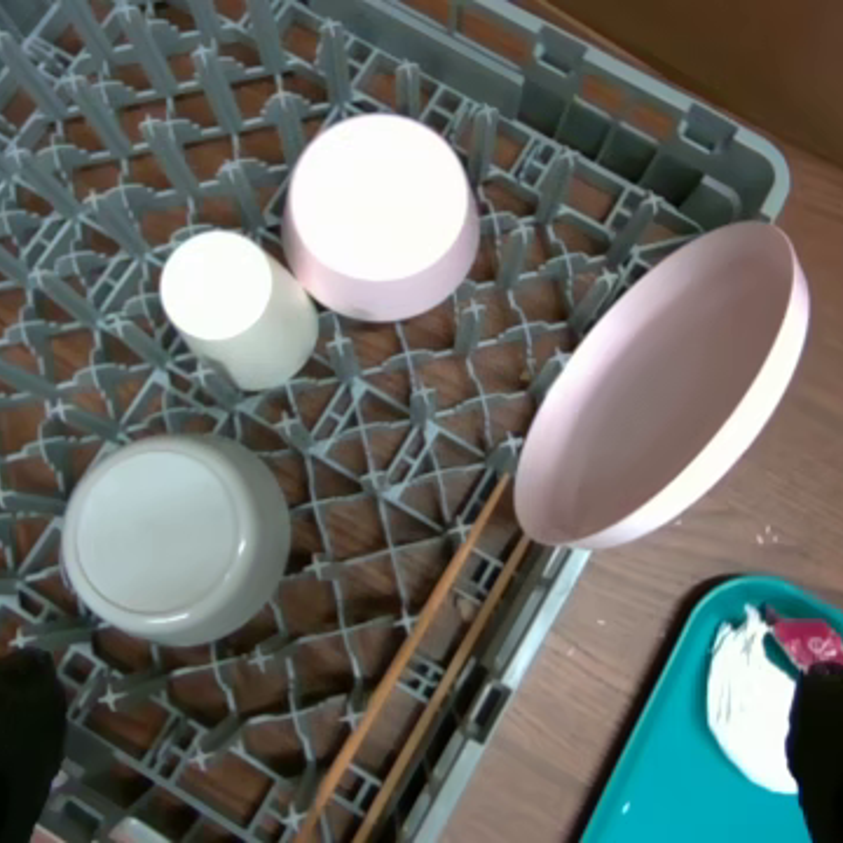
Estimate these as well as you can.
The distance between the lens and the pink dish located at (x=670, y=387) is 38.7 cm.
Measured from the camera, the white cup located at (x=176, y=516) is 37.7 cm away.
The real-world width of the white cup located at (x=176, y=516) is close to 11.2 cm.
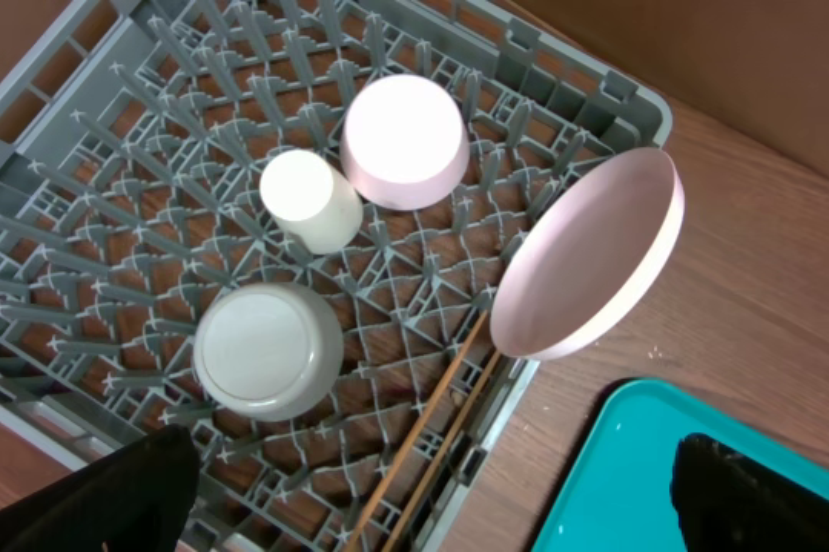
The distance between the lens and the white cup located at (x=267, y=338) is 37.7 cm.
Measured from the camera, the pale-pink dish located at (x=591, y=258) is 38.8 cm away.
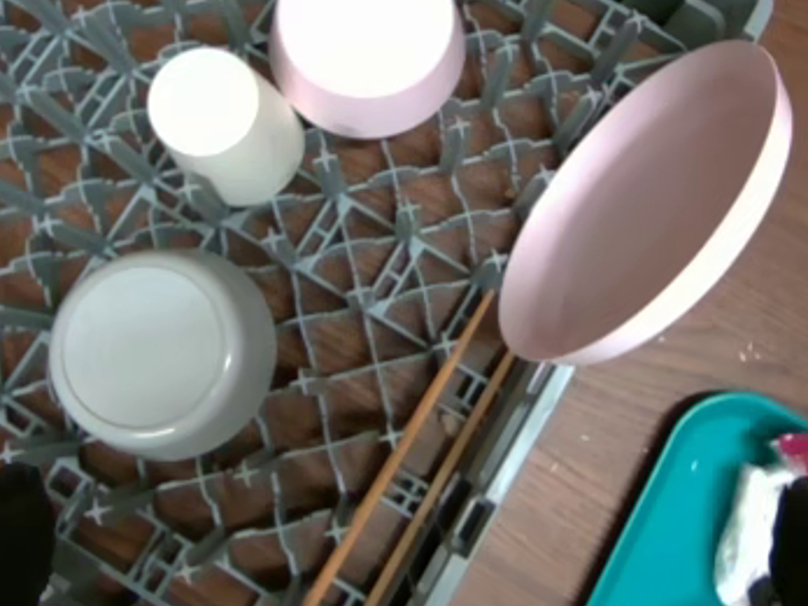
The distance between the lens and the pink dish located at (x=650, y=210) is 38.8 cm.
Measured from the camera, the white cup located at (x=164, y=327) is 37.8 cm away.
